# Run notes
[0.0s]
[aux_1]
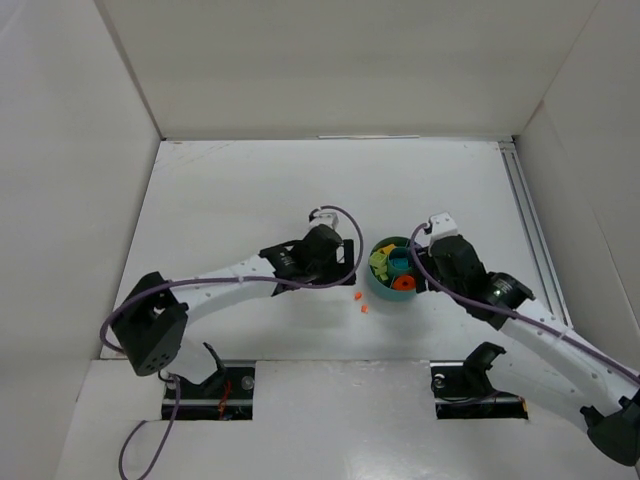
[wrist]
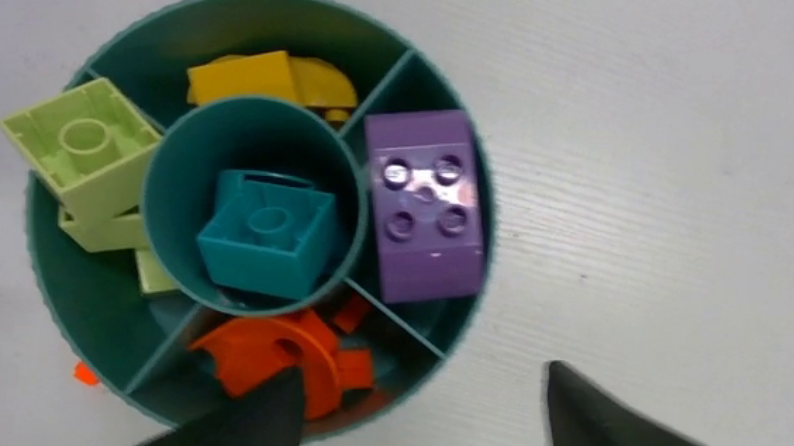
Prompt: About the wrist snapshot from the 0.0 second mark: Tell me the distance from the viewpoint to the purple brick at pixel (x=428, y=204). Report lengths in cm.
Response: 17.0 cm.

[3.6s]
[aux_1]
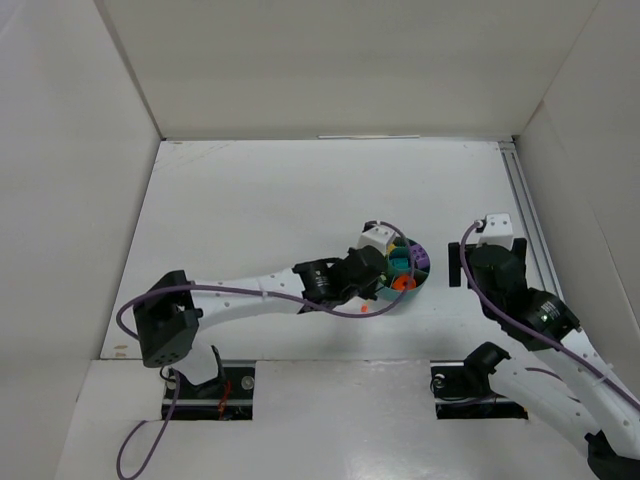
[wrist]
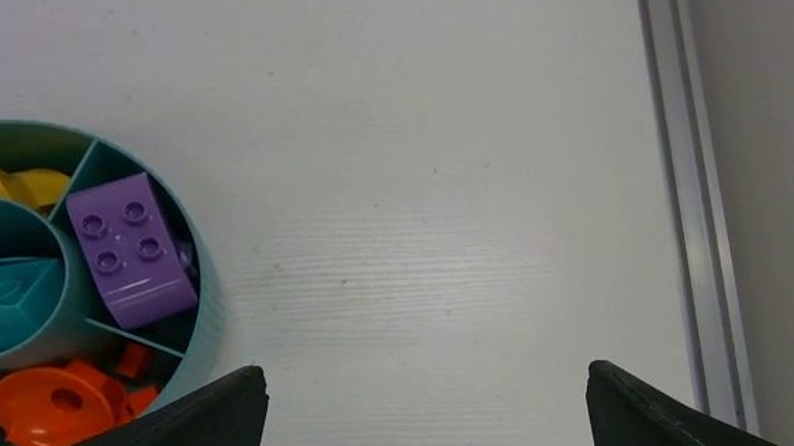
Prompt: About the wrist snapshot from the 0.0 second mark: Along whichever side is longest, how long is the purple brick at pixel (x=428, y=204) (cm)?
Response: 6.0 cm.

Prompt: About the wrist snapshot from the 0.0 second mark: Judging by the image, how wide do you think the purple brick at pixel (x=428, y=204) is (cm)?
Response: Around 3.2 cm across.

